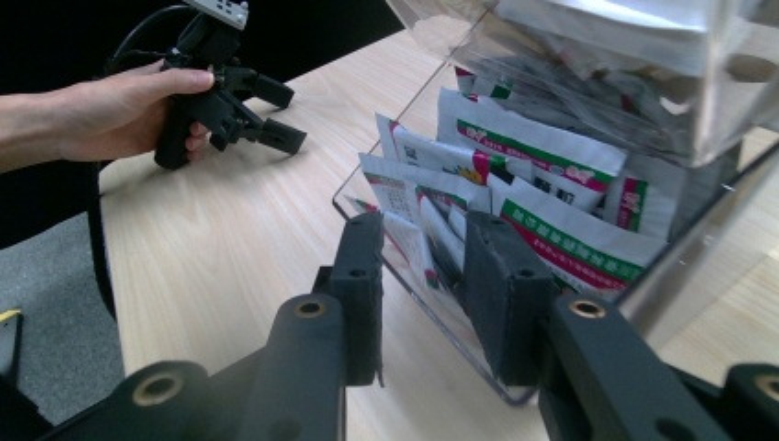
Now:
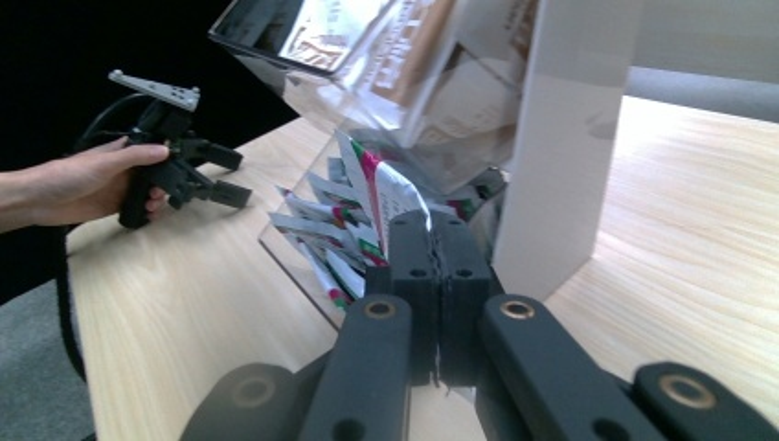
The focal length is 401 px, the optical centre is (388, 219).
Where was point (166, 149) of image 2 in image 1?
[211, 76]
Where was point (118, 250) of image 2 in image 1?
[155, 194]
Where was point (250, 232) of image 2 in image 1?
[305, 184]
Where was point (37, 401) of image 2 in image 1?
[82, 325]
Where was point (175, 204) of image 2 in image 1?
[219, 145]
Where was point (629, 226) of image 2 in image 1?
out of view
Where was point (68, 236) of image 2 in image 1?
[101, 173]
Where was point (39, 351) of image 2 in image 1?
[82, 278]
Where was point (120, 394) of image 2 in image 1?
hidden
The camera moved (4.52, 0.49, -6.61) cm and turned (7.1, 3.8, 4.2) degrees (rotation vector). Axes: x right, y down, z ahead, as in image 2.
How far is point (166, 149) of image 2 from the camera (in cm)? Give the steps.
In image 1: (211, 76)
Lens distortion: small
Corrected for the turn = (211, 76) rotated by (-7.1, -3.8, -4.2) degrees = (177, 140)
Shift in x = 177 - 166 = 11 px
Pixels from centre = 177 - 388 = -211 px
Depth = (focal length * move right - pixels from centre * move ahead) / shift = (401 * 4.52 - (-211) * (-6.61)) / 11 = (1812.52 - 1394.71) / 11 = 417.81 / 11 = 38.0 cm
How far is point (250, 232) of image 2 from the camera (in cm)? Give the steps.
In image 1: (305, 184)
Lens distortion: small
Corrected for the turn = (305, 184) rotated by (-7.1, -3.8, -4.2) degrees = (276, 241)
Shift in x = 276 - 250 = 26 px
Pixels from centre = 276 - 388 = -112 px
Depth = (focal length * move right - pixels from centre * move ahead) / shift = (401 * 4.52 - (-112) * (-6.61)) / 26 = (1812.52 - 740.32) / 26 = 1072.2 / 26 = 41.2 cm
